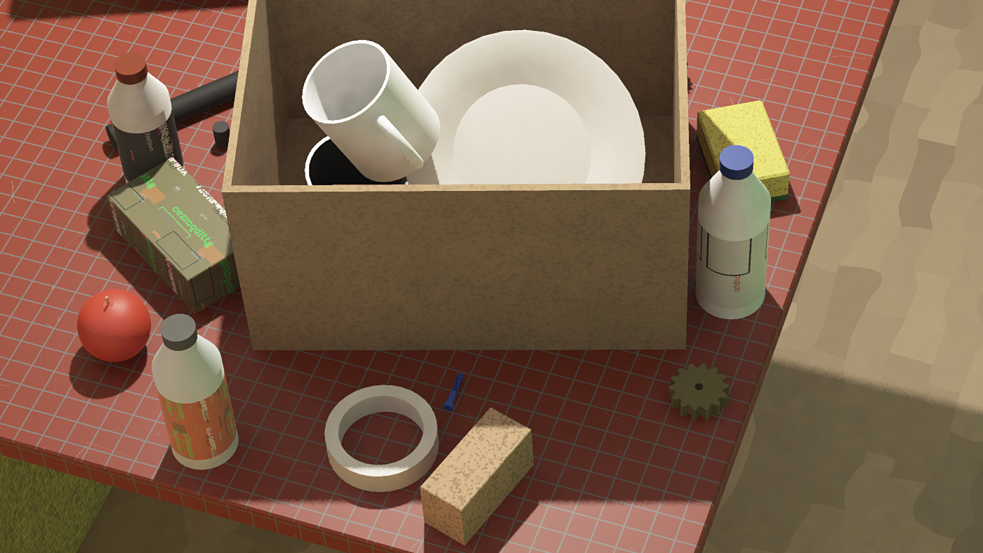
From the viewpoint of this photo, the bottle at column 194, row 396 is 6.7 feet away.
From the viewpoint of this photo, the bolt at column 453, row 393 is 7.1 feet away.
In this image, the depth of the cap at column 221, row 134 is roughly 7.7 feet.
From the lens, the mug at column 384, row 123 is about 6.7 feet away.
